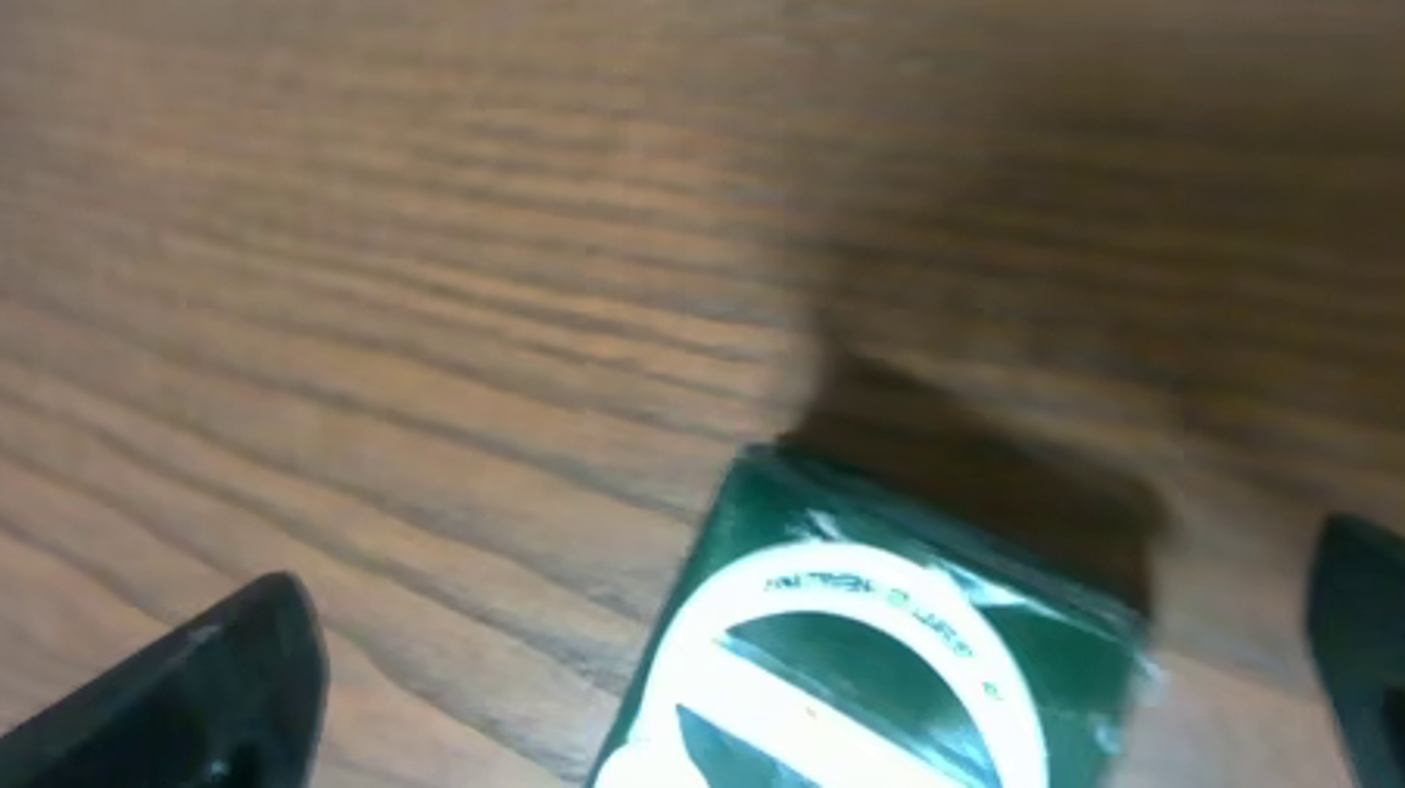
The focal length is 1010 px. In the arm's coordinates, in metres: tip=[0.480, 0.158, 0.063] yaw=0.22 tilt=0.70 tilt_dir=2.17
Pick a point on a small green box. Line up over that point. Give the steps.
Small green box: pixel (886, 677)
Spot straight below the gripper: (859, 597)
Offset right in the picture ~ 0.003 m
Offset up in the picture ~ -0.009 m
Picture right, in the arm's axes = (cos(yaw), sin(yaw)) = (cos(0.22), sin(0.22)) = (0.976, 0.218)
Picture up, in the arm's axes = (-sin(yaw), cos(yaw)) = (-0.218, 0.976)
Move = offset right * picture right + offset up * picture up = 0.003 * (0.976, 0.218) + (-0.009) * (-0.218, 0.976) = (0.005, -0.008) m
New position = tip + move = (0.480, 0.158) + (0.005, -0.008) = (0.485, 0.150) m
Length of the move = sqrt(0.005**2 + (-0.008)**2) = 0.009 m
Lined up already (within 0.02 m)? 0.009 < 0.02, so yes
